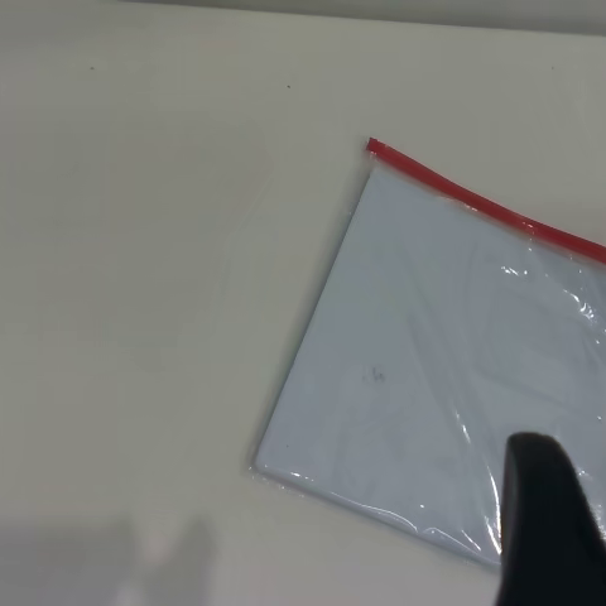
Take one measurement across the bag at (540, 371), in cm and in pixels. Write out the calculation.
Real size ≈ 22.8 cm
Endpoints: (466, 555), (592, 245)
Apparent size = √((592 - 466)² + (555 - 245)²) = 335 px
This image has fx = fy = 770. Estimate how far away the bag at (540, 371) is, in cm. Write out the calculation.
Distance from the camera = focal length × real size / apparent size = 770 × 22.8 / 335 = 52.4 cm
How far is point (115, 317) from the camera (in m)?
0.432
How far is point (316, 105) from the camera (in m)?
0.519
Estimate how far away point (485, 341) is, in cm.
50.2
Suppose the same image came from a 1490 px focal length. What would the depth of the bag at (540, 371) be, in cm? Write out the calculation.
Distance from the camera = focal length × real size / apparent size = 1490 × 22.8 / 335 = 101.4 cm
